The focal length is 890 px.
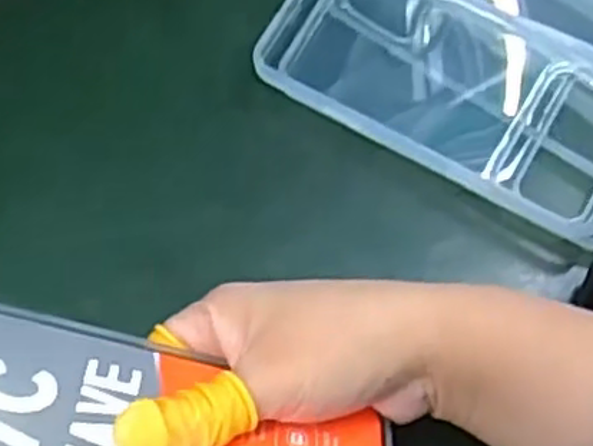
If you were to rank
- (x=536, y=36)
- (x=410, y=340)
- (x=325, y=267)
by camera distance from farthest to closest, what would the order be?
1. (x=536, y=36)
2. (x=325, y=267)
3. (x=410, y=340)

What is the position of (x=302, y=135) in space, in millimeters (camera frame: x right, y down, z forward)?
(3, -38, 388)

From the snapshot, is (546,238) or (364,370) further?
(546,238)

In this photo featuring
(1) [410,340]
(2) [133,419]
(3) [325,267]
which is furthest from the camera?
(3) [325,267]

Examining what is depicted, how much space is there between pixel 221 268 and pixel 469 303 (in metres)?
0.116

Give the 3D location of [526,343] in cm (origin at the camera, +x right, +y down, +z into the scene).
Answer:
(7.2, 3.7, 27.2)

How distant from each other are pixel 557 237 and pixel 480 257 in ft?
0.111

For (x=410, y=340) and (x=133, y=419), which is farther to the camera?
(x=410, y=340)

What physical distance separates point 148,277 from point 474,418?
0.461 ft

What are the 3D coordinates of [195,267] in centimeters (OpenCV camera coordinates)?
(-4.0, 1.8, 35.8)

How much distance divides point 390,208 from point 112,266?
0.389ft

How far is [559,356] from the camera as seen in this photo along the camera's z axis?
0.269 meters

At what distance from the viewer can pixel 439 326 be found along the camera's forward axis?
0.912 feet

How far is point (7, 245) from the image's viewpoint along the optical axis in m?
0.368

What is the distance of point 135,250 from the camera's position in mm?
364

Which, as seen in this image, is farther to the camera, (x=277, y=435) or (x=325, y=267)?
(x=325, y=267)

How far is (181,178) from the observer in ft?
1.246

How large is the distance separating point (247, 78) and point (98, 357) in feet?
0.537

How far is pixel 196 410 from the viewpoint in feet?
0.841

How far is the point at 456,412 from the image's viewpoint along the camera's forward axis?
29.8 centimetres

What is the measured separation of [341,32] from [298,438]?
21.7cm

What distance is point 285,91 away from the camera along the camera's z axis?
0.395 m

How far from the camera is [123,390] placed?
0.896 ft
